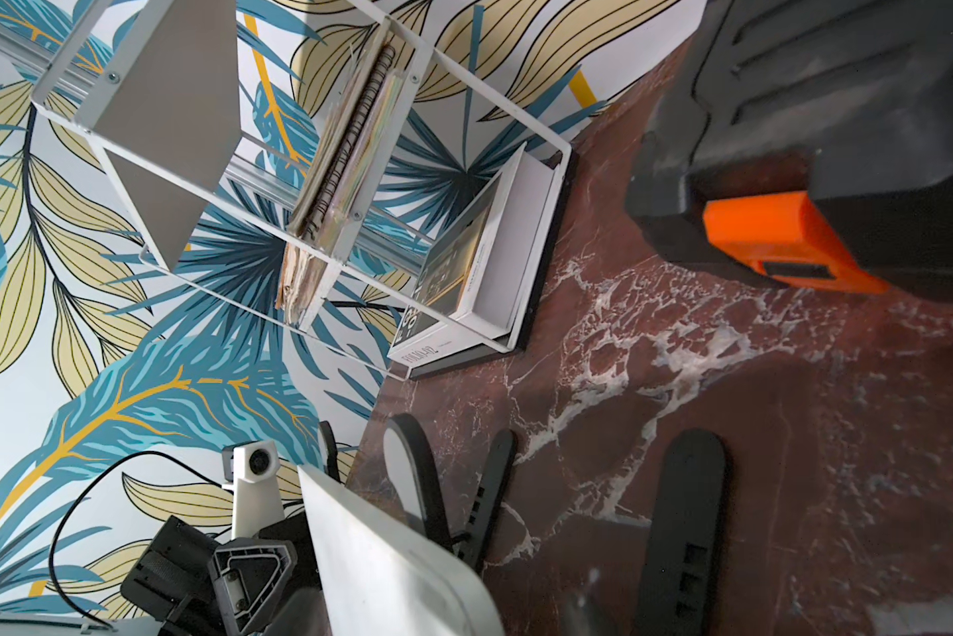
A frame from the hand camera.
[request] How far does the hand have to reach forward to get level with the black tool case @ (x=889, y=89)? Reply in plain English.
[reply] In the pointing direction, the distance still to close between the jaws and the black tool case @ (x=889, y=89) is 0.058m.
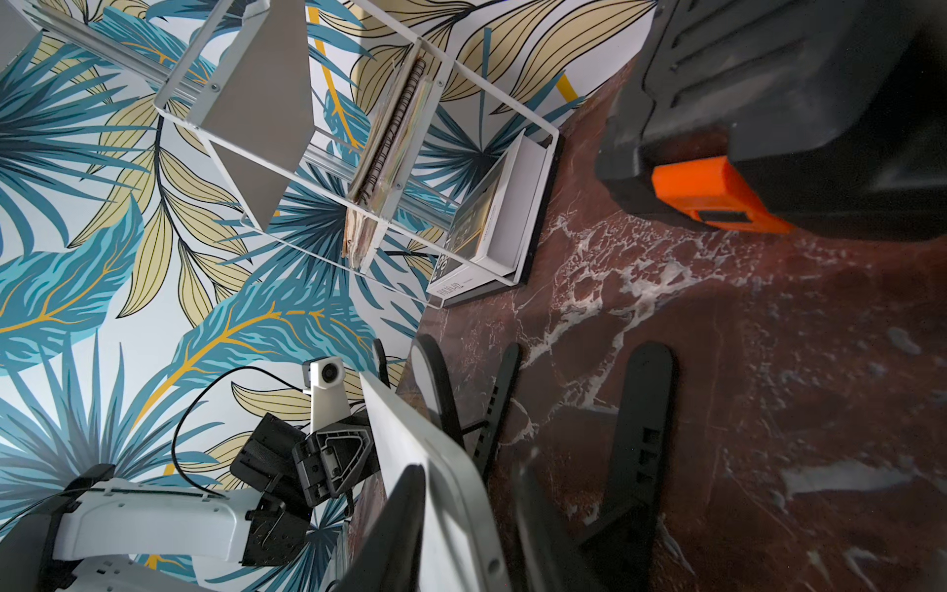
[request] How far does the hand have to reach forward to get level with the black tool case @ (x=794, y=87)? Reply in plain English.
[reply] In the pointing direction, the distance still to close between the jaws and the black tool case @ (x=794, y=87) is 0.052m.
